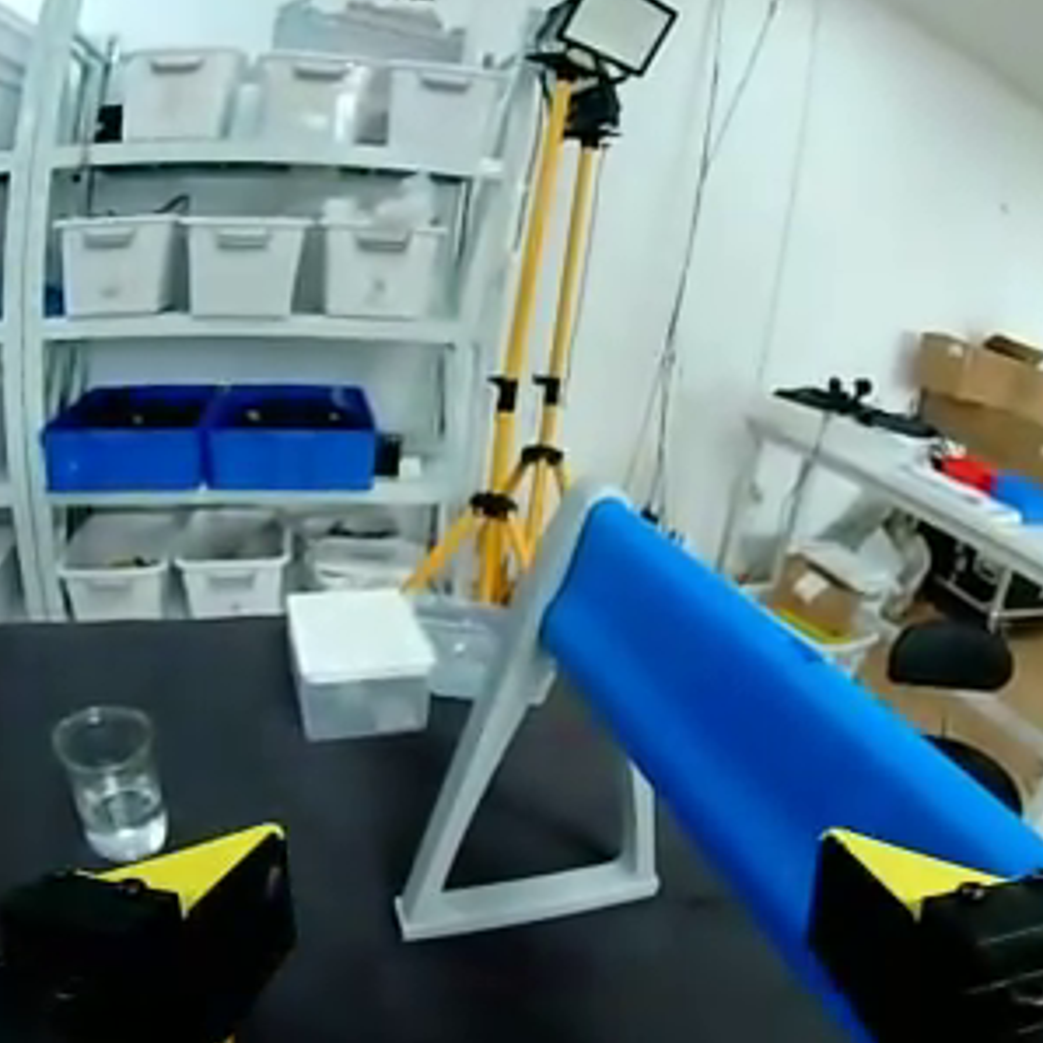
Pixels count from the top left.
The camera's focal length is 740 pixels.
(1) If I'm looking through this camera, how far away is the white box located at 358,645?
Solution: Its depth is about 56.5 centimetres.
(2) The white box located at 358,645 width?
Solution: 10.6 centimetres or so.
